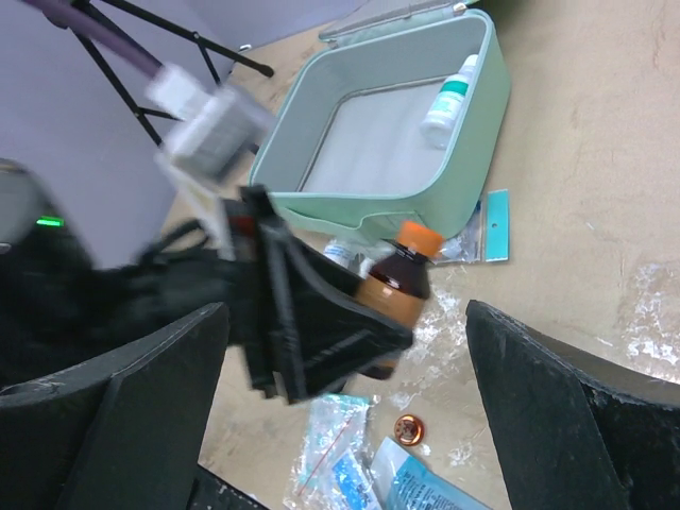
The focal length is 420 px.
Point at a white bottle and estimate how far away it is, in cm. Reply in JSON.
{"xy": [438, 126], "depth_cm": 41.8}
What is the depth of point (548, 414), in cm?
8.8
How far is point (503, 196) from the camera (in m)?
0.406
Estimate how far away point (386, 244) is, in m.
0.443
